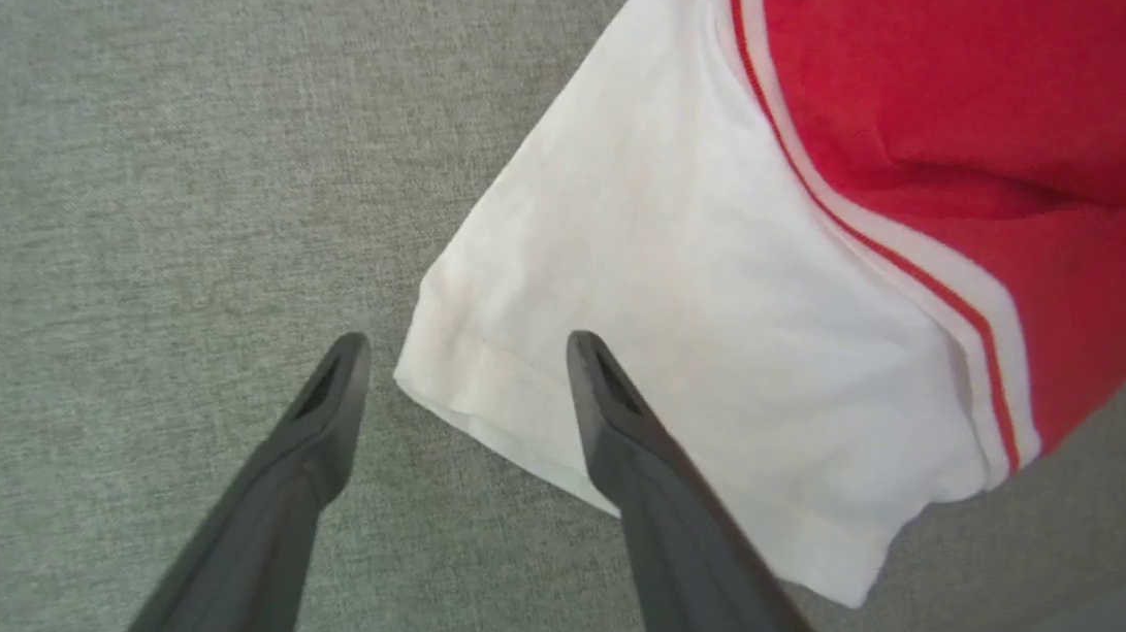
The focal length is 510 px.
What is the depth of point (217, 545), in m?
0.06
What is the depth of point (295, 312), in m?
0.12
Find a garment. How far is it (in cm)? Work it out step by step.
Pixel: (663, 231)
Edges: (544, 115), (1026, 461)
Size in pixels = sqrt((1026 - 544)^2 + (461 - 115)^2) = 593 px
Physical size ≈ 13.5 cm
Distance = focal length * physical size / size in pixels = 510 * 13.5 / 593 = 11.6 cm
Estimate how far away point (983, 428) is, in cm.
10.9
